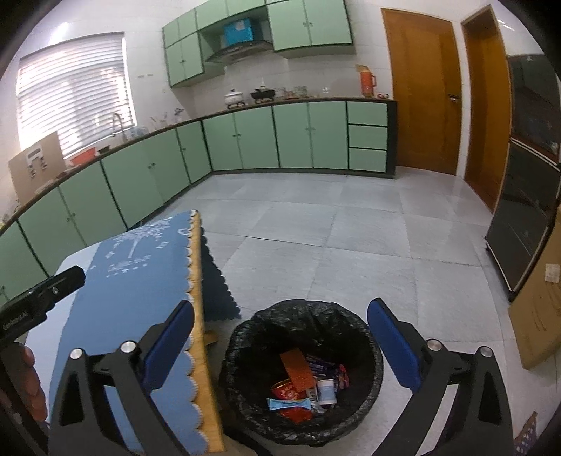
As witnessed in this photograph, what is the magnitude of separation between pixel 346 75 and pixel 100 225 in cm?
285.3

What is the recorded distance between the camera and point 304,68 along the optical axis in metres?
1.920

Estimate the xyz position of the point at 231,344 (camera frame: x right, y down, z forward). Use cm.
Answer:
(-11.5, 24.4, 44.9)

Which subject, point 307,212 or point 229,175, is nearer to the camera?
point 307,212

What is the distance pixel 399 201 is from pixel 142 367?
178.4cm

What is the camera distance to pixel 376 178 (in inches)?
75.26

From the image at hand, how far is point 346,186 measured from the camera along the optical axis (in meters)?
1.819

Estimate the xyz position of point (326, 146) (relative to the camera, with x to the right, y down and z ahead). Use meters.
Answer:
(0.447, -0.908, 1.933)

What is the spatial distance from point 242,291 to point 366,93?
201.5 centimetres

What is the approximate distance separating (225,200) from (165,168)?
30.56 inches

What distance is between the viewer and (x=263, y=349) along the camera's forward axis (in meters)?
0.494

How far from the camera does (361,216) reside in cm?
138.2

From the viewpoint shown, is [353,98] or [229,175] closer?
[353,98]

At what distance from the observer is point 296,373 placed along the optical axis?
52.3cm

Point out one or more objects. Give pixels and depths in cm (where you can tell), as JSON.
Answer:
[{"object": "blue wrapper", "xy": [289, 403], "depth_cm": 46.4}, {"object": "cardboard box", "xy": [540, 316]}, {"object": "small white cup", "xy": [326, 391], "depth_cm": 47.4}, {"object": "black-lined trash bin", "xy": [242, 358], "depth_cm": 44.0}]

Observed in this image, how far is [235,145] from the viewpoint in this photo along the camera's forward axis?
7.485 ft

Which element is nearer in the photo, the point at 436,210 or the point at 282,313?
the point at 282,313

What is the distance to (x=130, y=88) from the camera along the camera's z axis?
62.72 inches
